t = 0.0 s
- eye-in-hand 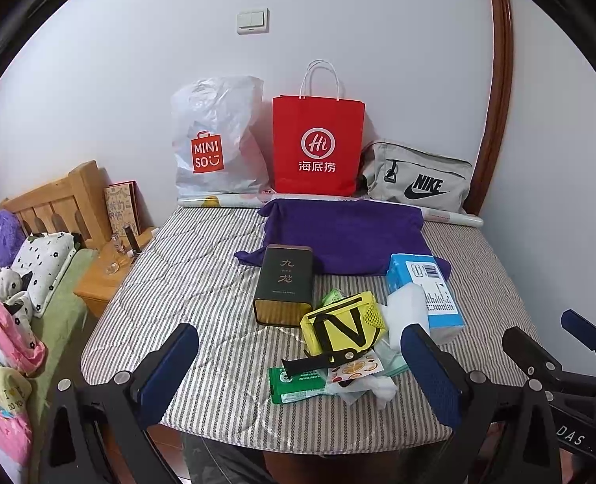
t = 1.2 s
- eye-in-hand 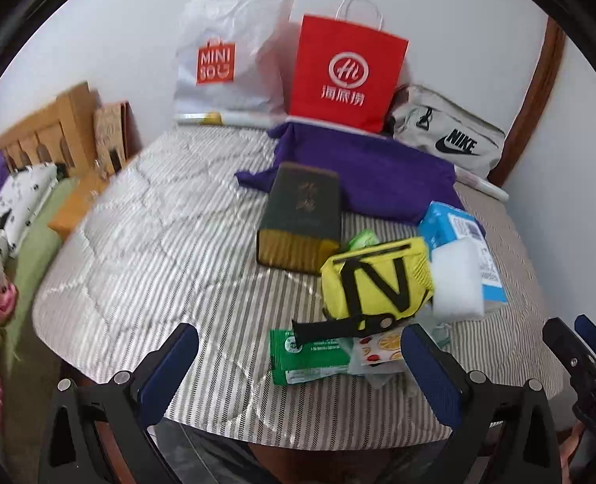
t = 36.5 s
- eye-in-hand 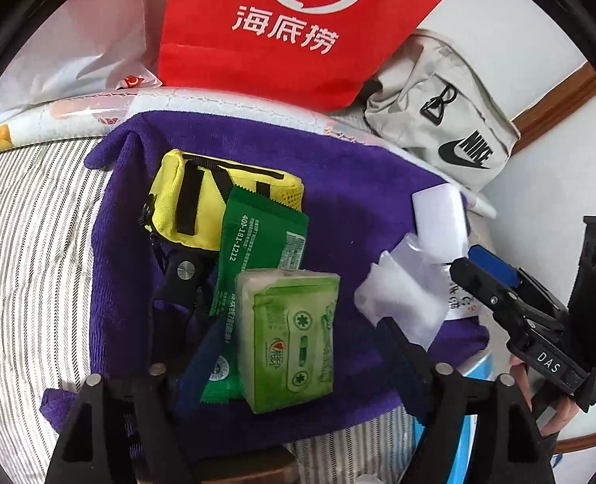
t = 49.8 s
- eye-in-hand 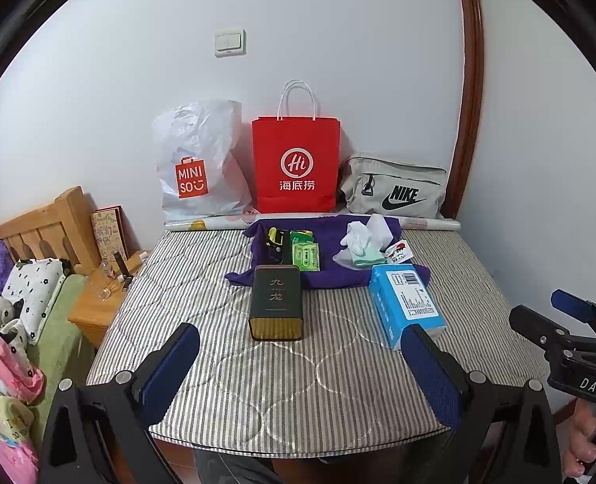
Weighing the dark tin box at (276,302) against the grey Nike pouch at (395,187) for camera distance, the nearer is the dark tin box.
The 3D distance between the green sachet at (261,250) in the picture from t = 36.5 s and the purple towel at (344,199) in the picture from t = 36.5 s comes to 112 millimetres.
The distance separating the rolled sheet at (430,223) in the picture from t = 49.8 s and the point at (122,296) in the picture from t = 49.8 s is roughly 1003 millimetres.
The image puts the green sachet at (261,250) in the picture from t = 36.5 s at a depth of 133 millimetres.
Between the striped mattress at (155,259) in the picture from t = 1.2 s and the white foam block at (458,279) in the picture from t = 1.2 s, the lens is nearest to the white foam block.
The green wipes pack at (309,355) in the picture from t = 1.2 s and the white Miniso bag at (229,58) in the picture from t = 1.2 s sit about 518 millimetres from each other.
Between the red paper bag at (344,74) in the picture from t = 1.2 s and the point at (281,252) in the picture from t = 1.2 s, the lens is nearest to the point at (281,252) in the picture from t = 1.2 s.
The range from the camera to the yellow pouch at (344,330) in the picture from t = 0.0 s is 292 millimetres.
